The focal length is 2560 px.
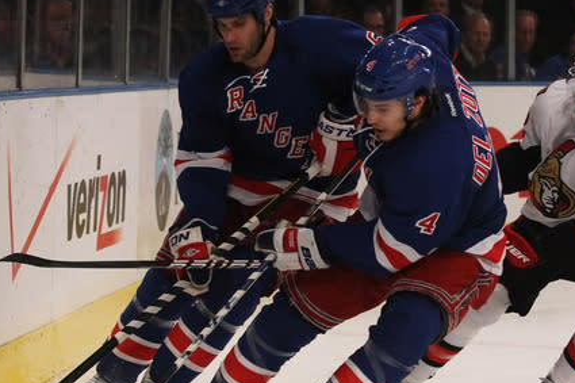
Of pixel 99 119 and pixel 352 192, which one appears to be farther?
pixel 99 119

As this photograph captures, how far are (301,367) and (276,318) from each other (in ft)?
7.24

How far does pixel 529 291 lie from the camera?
19.9ft

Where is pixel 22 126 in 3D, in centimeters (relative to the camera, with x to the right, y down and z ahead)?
(-68, -17, 658)

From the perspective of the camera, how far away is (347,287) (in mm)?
5325

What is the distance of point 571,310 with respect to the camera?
9.54 m

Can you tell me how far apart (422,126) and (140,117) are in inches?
160

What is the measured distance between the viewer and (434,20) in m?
5.94

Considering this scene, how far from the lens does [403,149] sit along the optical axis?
5.01 metres

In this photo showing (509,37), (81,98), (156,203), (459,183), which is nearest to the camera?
(459,183)

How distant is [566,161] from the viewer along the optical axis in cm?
618

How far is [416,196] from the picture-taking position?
493 centimetres

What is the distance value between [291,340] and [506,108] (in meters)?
7.12

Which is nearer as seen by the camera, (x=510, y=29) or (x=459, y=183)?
(x=459, y=183)

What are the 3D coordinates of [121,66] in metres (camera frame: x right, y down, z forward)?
(-0.59, -0.44, 9.16)

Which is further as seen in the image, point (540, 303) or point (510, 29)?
point (510, 29)

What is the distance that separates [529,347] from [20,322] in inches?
87.1

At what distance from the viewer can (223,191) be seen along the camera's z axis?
5.88 metres

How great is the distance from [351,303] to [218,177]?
0.64 metres

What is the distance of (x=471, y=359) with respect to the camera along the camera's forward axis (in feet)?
25.6

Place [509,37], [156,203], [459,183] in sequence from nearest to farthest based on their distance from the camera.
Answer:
[459,183]
[156,203]
[509,37]

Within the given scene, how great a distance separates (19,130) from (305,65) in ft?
3.49

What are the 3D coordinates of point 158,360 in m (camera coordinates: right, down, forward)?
(-0.30, 0.39, 5.91)
